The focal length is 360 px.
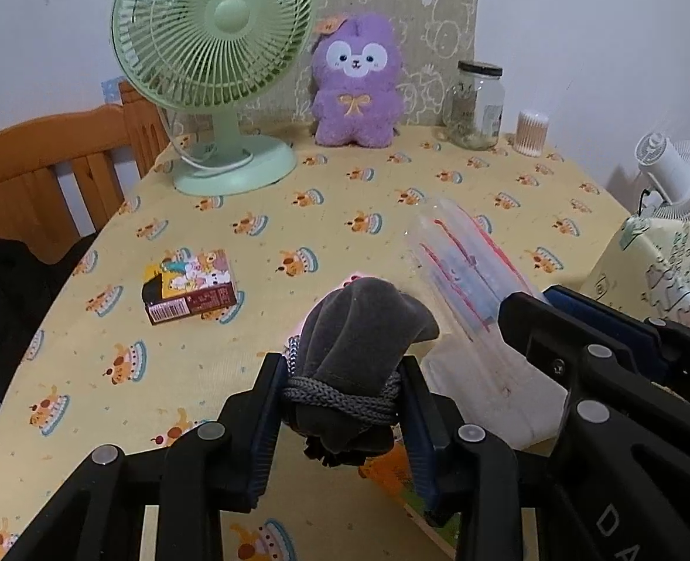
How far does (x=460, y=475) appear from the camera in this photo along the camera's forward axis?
0.068 m

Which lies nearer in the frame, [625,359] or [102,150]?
[625,359]

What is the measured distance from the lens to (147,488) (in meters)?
0.061

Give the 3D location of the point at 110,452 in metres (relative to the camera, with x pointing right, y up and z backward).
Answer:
(-0.053, -0.040, -0.063)

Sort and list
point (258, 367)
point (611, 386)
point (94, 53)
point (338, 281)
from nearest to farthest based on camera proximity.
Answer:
point (611, 386), point (258, 367), point (338, 281), point (94, 53)

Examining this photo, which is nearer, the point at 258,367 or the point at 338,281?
the point at 258,367

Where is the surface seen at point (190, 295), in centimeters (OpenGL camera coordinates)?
(-11.6, -1.2, -25.4)

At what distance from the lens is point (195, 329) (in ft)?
0.841

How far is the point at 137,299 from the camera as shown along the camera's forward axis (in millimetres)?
277

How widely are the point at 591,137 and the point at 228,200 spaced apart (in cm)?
78.6

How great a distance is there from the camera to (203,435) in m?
0.072

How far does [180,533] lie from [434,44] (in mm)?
690

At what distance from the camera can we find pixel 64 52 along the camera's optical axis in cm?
42.2

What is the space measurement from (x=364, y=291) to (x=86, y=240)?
83.6 cm

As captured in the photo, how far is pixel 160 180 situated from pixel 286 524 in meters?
0.469

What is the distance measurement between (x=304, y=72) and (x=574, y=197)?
479 millimetres

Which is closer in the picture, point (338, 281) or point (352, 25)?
point (338, 281)

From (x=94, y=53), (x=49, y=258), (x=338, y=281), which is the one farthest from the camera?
(x=49, y=258)

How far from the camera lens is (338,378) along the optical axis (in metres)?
0.099

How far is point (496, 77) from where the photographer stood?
46.3 centimetres

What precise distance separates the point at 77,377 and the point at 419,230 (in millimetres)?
263

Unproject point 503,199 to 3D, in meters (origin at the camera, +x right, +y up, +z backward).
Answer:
(0.198, 0.100, -0.412)

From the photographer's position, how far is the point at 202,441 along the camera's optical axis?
7.0cm
